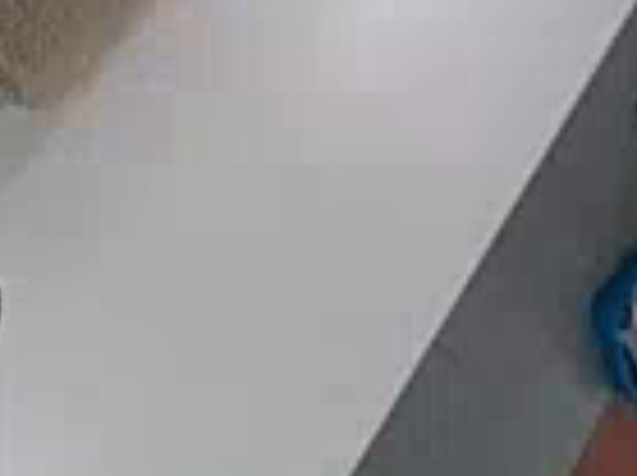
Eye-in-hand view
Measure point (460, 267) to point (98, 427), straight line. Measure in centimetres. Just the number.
19.0
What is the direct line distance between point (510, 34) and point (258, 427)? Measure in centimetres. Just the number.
21.4
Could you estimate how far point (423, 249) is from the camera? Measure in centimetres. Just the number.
46.2
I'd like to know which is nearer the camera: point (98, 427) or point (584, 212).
point (98, 427)
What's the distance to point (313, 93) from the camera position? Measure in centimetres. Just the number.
40.0
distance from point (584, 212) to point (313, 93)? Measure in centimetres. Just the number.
164.5
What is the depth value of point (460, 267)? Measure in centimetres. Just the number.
48.2
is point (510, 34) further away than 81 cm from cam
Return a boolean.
false
